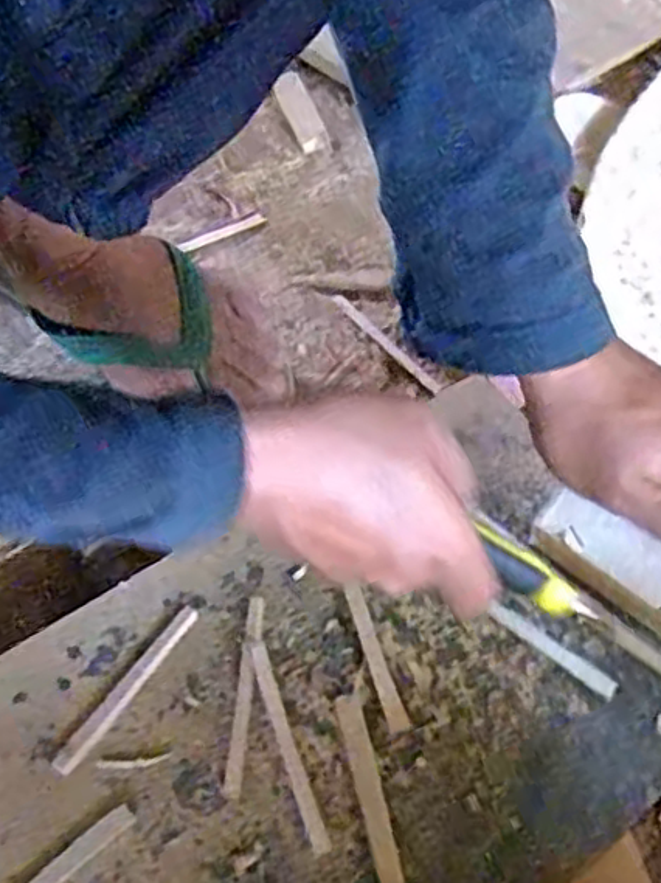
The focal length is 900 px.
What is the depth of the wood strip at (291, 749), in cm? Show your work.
Edges: (253, 641), (324, 855)
Real size ~ 9.9 cm
Apparent size = sqrt((324 - 253)**2 + (855 - 641)**2) = 225 px
Distance = focal length * real size / apparent size = 900 * 9.9 / 225 = 39.6 cm
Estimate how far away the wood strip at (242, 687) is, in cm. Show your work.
Edges: (257, 596), (229, 800)
Real size ~ 9.2 cm
Apparent size = sqrt((257 - 229)**2 + (800 - 596)**2) = 206 px
Distance = focal length * real size / apparent size = 900 * 9.2 / 206 = 40.2 cm
